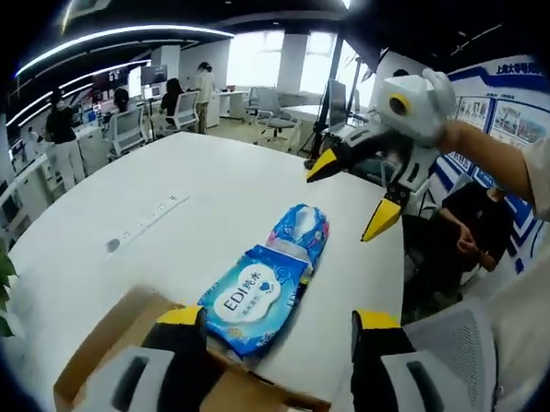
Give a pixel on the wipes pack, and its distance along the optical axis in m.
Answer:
(254,299), 0.246 m

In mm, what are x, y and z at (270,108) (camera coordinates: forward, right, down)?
(2722, -71, -1504)

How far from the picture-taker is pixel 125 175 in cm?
57.2

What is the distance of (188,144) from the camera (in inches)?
32.52

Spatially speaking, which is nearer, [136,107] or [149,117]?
[136,107]

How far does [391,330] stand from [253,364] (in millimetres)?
221

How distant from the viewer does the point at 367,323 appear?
0.080 meters

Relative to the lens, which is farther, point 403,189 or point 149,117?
point 149,117

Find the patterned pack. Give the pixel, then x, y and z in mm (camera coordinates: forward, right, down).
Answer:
[301,232], at (347, 47, 48)

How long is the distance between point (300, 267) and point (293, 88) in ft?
14.576

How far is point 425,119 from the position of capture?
0.133 metres

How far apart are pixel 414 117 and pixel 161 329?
0.825 feet

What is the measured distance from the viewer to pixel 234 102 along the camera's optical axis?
3992mm

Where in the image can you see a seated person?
[474,230]

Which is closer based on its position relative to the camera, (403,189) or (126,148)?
(403,189)

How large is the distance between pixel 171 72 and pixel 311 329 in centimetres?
609.3

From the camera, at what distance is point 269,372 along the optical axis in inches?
7.54

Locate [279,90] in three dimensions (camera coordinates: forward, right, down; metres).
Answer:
(3.905, 0.076, -2.653)

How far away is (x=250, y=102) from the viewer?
3.811m

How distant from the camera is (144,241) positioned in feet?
1.153
